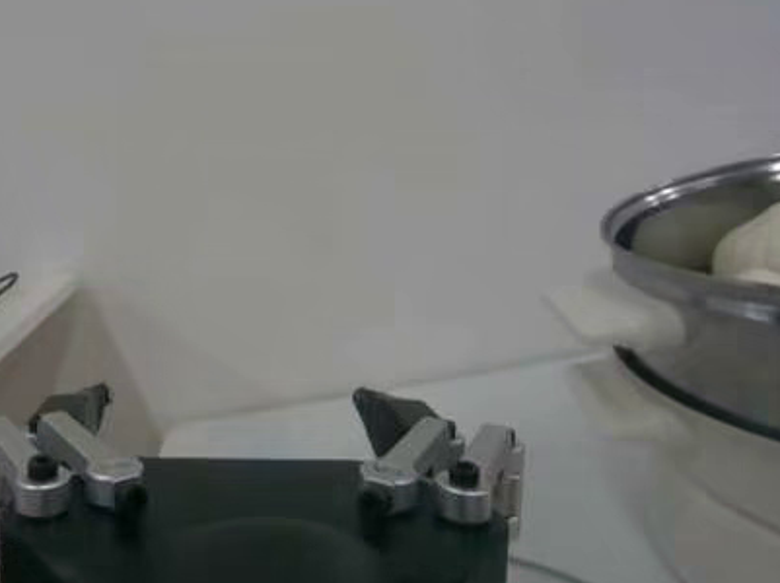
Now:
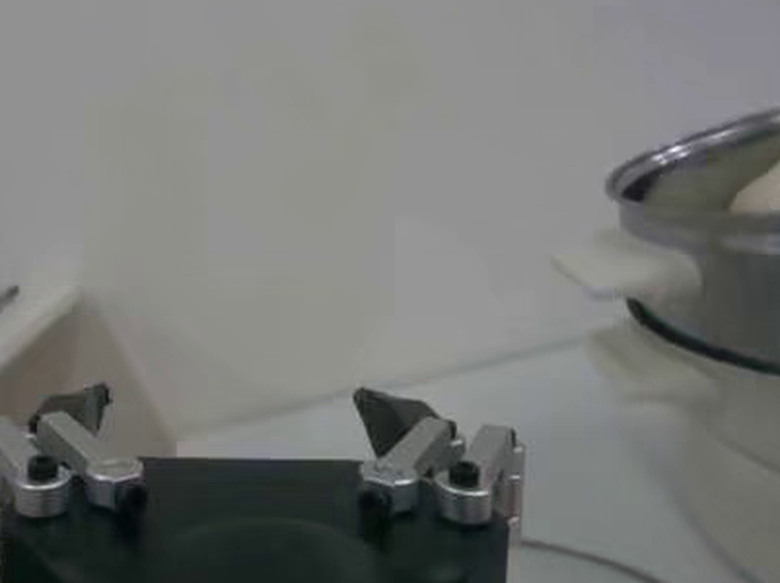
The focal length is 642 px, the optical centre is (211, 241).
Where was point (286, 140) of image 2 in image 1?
[289, 145]
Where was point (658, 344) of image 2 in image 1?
[639, 386]
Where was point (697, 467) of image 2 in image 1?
[665, 500]
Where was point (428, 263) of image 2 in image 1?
[421, 273]
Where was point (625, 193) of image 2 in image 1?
[618, 236]
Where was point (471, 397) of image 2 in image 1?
[454, 406]
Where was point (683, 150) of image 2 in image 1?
[675, 192]
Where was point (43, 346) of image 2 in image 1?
[38, 333]
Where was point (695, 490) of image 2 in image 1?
[661, 520]
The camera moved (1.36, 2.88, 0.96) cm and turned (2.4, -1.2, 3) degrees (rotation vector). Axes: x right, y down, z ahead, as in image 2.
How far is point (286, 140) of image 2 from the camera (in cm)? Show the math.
In image 1: (289, 145)
Lens distortion: small
Corrected for the turn = (289, 145) rotated by (-2.4, 1.2, -3) degrees = (298, 168)
Parallax in y = 168 - 140 = 28 px
Pixels from centre = 168 - 241 = -73 px
Depth = (focal length * move down - pixels from centre * move ahead) / parallax = (642 * 2.88 - (-73) * 0.96) / 28 = (1848.96 - (-70.08)) / 28 = 1919.04 / 28 = 68.5 cm
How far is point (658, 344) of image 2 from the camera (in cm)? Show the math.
In image 1: (639, 386)
Lens distortion: small
Corrected for the turn = (639, 386) rotated by (-2.4, 1.2, -3) degrees = (671, 393)
Parallax in y = 393 - 344 = 49 px
Pixels from centre = 393 - 241 = 152 px
Depth = (focal length * move down - pixels from centre * move ahead) / parallax = (642 * 2.88 - 152 * 0.96) / 49 = (1848.96 - 145.92) / 49 = 1703.04 / 49 = 34.8 cm
